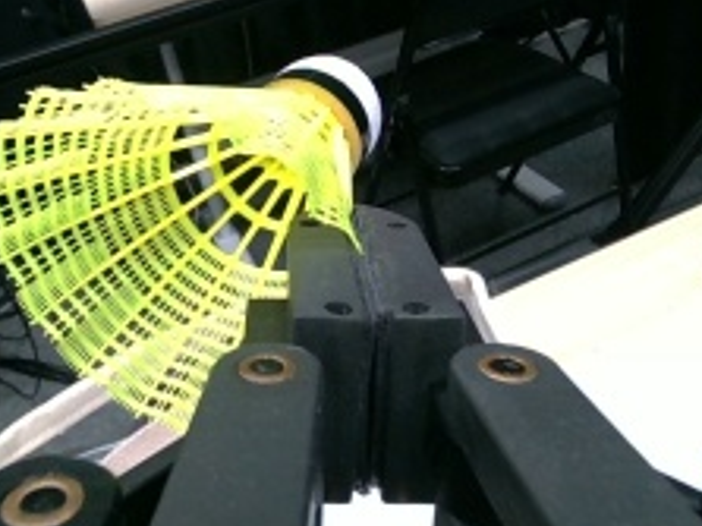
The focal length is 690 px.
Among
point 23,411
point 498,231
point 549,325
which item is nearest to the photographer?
point 549,325

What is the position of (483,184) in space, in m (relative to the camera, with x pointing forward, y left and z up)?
(1.779, -0.335, 0.201)

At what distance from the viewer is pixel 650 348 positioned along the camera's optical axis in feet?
1.465

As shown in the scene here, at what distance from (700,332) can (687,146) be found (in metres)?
1.156

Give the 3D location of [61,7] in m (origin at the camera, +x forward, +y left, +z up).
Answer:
(1.367, 0.598, 0.526)

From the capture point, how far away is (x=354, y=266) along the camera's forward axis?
101mm

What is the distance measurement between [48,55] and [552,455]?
0.961 meters

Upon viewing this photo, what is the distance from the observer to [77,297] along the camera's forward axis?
0.148 metres

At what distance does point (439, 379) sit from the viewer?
8.5cm

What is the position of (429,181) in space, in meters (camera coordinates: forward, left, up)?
(1.197, -0.134, 0.141)

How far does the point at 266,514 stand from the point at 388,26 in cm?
174.5

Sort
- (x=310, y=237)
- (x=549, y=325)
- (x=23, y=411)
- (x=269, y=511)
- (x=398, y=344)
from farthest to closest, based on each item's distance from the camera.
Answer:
(x=23, y=411) → (x=549, y=325) → (x=310, y=237) → (x=398, y=344) → (x=269, y=511)

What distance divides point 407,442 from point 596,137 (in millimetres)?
1931

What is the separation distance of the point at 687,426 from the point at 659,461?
0.099 ft

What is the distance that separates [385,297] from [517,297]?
46.6cm

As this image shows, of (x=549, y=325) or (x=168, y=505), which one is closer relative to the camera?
(x=168, y=505)

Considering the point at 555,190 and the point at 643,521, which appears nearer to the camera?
the point at 643,521

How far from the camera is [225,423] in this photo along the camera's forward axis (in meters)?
0.066

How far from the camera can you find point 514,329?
50.9 centimetres

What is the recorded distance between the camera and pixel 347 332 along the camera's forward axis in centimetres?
8.4

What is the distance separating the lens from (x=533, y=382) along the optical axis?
2.93 inches

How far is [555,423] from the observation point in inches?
2.65

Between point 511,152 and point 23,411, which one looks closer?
point 511,152
